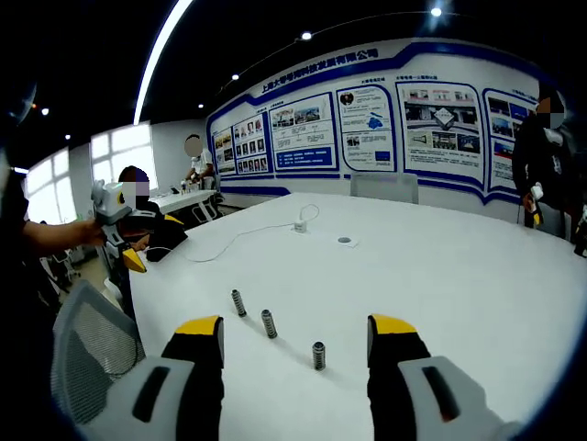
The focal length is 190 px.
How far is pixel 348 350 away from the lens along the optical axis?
9.38 inches

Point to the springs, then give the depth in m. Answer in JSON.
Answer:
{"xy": [268, 323], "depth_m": 0.268}

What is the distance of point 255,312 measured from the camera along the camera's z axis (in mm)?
337

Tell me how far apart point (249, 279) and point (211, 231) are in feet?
1.526

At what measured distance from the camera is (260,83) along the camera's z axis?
261.2 cm

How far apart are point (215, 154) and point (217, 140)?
1.356ft

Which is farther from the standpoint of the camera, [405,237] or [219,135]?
[219,135]

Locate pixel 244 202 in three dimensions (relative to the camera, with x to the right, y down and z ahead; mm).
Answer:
(-1138, -545, 4084)

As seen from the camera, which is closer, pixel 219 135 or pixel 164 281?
pixel 164 281

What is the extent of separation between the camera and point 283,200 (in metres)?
1.198

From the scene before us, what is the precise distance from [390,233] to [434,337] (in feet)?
1.394

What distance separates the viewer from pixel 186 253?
0.610m

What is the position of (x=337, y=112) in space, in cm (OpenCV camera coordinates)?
(51.2, -142.7, 206.0)

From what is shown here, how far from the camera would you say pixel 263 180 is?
3405mm

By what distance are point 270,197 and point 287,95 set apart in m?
1.804

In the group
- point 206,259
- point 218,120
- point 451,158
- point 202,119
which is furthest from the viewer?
point 202,119

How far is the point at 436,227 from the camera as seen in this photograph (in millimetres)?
600

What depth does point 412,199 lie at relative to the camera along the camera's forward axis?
100.7cm
